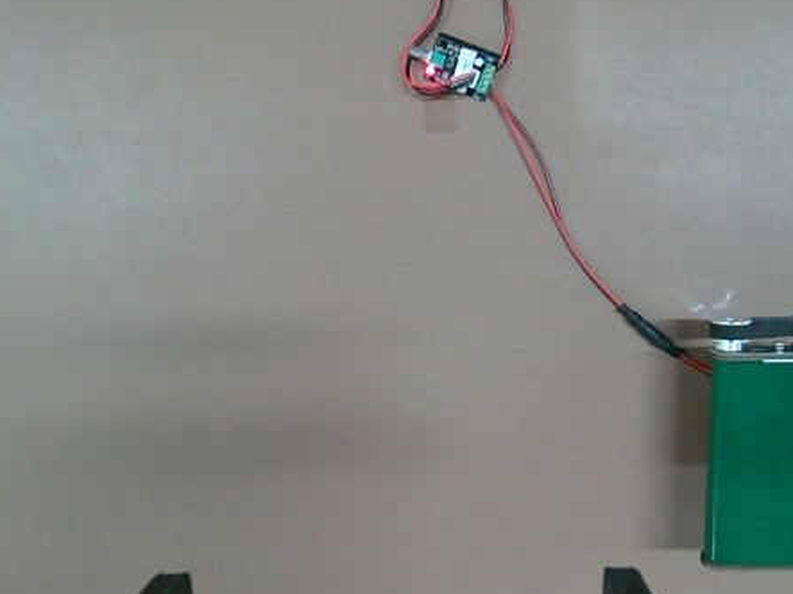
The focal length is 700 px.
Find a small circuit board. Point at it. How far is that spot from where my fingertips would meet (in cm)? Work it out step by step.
Where the fingertips would meet: at (402, 586), depth ≈ 16.4 cm
Small circuit board: at (459, 61), depth ≈ 50.7 cm
Ahead = object depth − fingertip depth = 50.7 − 16.4 = 34.3 cm
Right of the fingertips ≈ 2.0 cm
Down from the fingertips ≈ -25.5 cm
Total distance = √(ahead² + right² + down²) = √(34.3² + 2.0² + (-25.5)²) = 42.8 cm
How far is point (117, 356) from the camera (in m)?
0.562
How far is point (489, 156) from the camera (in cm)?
52.5
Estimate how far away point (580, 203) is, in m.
0.527
